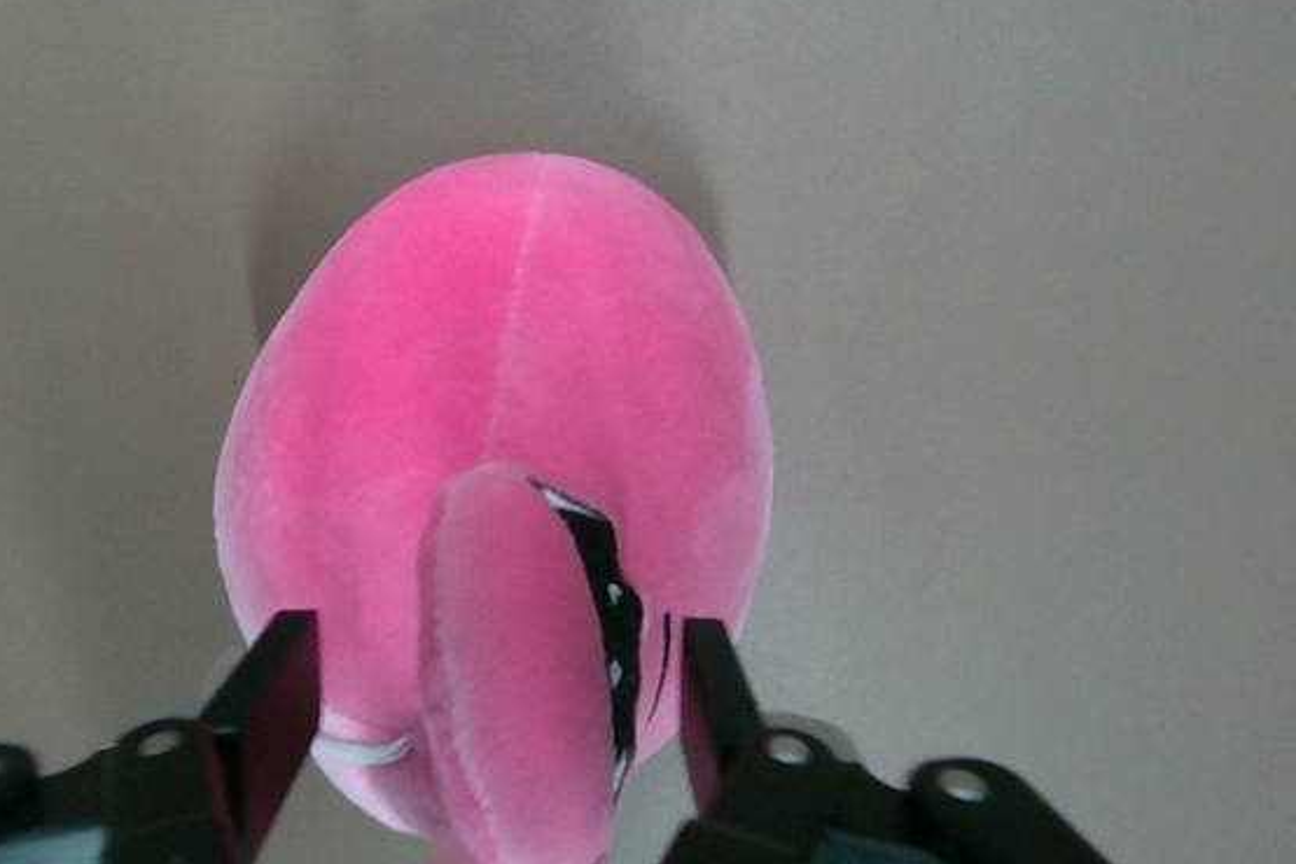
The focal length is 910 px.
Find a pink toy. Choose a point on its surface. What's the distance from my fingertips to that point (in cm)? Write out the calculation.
Where the fingertips would meet: at (498, 695), depth ~ 16.4 cm
Pink toy: at (472, 493), depth ~ 14.2 cm
Forward = object depth - fingertip depth = 14.2 - 16.4 = -2.2 cm
Right of the fingertips ~ -0.3 cm
Down from the fingertips ~ -4.0 cm
Straight-line distance = sqrt(forward**2 + right**2 + down**2) = sqrt((-2.2)**2 + (-0.3)**2 + (-4.0)**2) = 4.6 cm
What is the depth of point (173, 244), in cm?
28.8
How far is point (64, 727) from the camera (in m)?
0.354
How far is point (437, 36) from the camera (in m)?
0.261
